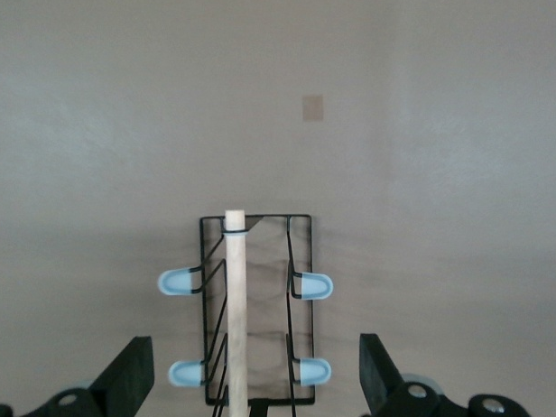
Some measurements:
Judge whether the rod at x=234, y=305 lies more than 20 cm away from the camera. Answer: yes
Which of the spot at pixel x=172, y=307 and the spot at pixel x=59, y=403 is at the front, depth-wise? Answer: The spot at pixel x=59, y=403 is nearer the lens.
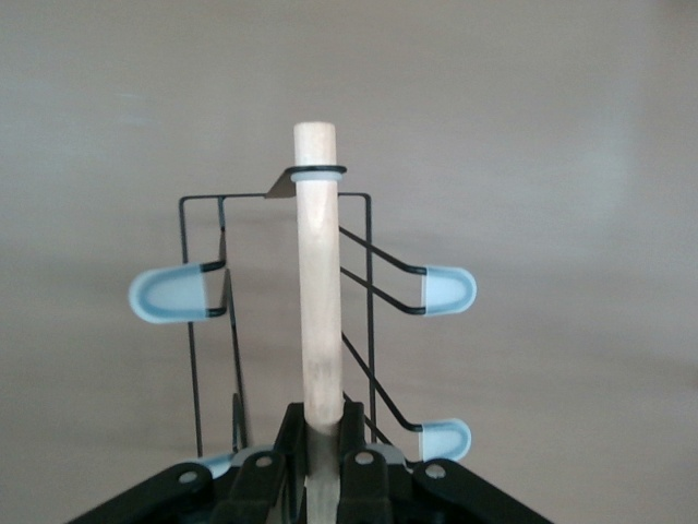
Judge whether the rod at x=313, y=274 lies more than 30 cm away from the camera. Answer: no
